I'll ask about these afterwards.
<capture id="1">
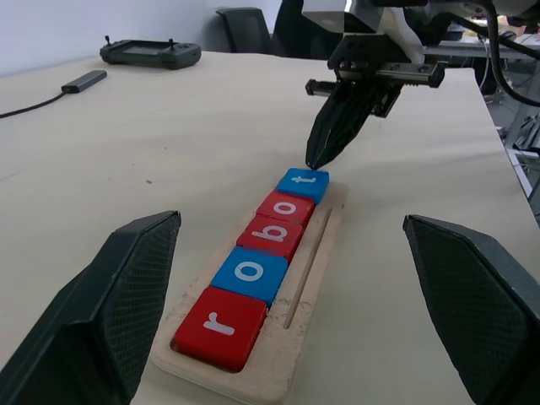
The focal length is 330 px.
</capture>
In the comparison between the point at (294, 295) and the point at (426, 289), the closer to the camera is the point at (426, 289).
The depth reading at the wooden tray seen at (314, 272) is 16.7 cm.
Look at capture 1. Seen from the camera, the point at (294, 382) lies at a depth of 13.5 cm.
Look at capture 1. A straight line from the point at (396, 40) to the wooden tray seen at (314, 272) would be 16.9 cm long.
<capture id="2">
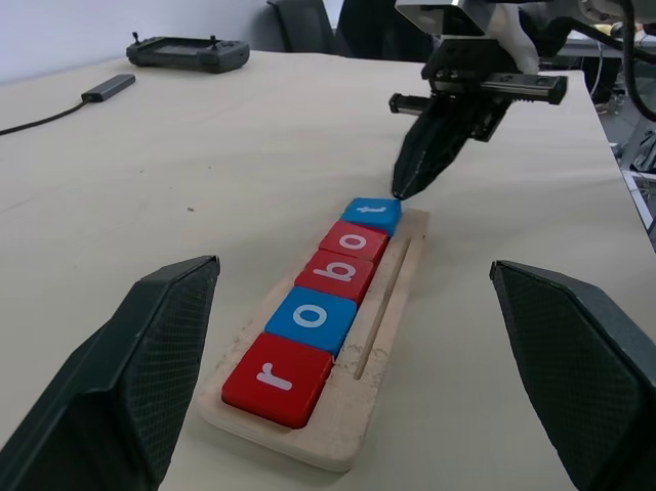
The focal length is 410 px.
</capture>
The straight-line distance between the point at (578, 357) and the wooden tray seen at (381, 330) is 10.1 cm.
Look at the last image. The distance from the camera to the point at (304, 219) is 24.6 cm.
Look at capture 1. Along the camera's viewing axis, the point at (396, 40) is 22.4 cm out.
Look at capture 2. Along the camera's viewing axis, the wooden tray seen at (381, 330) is 16.7 cm out.
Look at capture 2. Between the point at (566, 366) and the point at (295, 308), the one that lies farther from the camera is the point at (295, 308).
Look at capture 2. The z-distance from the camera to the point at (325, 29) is 97.1 cm.
